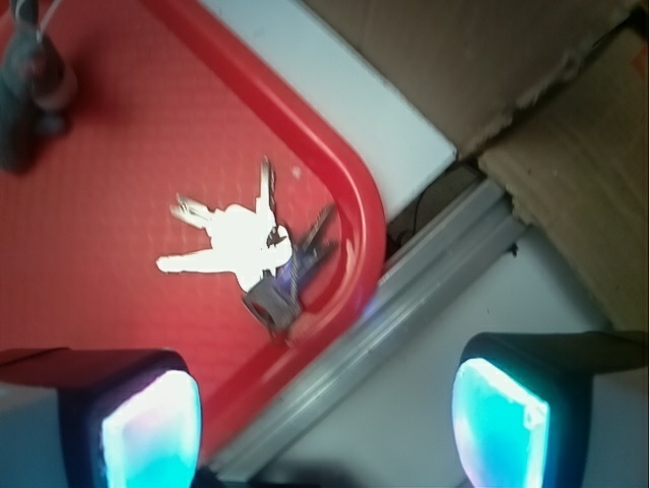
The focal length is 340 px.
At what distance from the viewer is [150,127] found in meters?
0.163

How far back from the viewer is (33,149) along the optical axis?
16.2cm

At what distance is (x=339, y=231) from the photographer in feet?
0.517

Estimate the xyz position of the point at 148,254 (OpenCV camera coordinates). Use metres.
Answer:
(-0.077, 0.003, 0.158)

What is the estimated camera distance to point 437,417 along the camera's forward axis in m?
0.162

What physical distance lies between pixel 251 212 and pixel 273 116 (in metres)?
0.046

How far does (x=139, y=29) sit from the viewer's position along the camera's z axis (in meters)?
0.167

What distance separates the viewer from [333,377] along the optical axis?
14.7cm

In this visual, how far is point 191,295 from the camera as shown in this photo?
157mm

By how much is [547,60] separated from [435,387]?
0.144 metres

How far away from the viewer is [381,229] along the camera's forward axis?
0.470ft

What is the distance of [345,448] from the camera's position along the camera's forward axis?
6.27 inches

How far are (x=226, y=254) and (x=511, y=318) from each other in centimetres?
14.6

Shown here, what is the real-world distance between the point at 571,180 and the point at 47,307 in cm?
25.5

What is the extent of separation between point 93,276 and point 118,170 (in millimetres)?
53

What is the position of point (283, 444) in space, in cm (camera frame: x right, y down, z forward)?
(-1.1, 8.6, 14.5)

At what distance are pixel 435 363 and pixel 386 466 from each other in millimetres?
56

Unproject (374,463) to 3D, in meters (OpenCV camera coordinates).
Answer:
(0.032, 0.105, 0.160)
